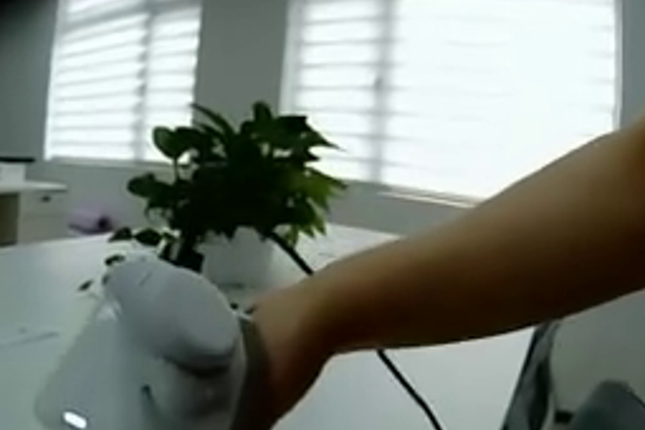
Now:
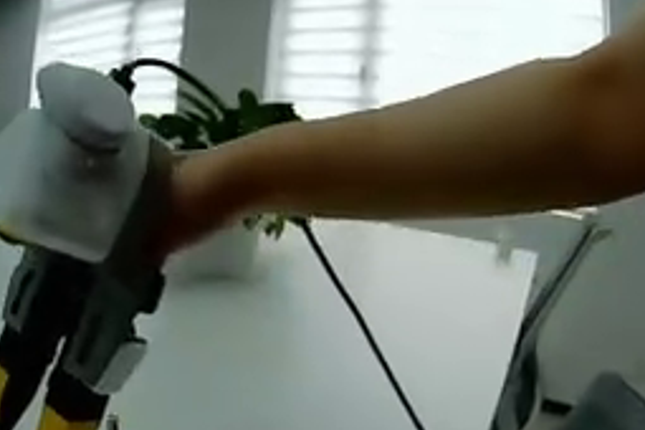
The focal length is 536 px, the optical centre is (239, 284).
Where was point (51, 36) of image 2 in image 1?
[67, 48]
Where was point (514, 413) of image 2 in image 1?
[527, 420]
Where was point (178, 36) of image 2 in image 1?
[194, 48]
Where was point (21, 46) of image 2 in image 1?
[38, 57]
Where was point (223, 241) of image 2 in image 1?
[238, 252]
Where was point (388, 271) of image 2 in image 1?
hidden
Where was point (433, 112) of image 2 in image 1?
moved
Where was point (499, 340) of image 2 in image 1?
[510, 350]
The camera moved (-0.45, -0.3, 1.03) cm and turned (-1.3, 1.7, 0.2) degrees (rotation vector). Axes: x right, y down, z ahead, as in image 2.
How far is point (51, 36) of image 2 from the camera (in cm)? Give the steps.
In image 1: (67, 48)
Lens distortion: too large to triangulate
Depth ≈ 347.2 cm
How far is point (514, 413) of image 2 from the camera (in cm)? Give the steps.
In image 1: (527, 420)
Lens distortion: too large to triangulate
Depth ≈ 101.6 cm
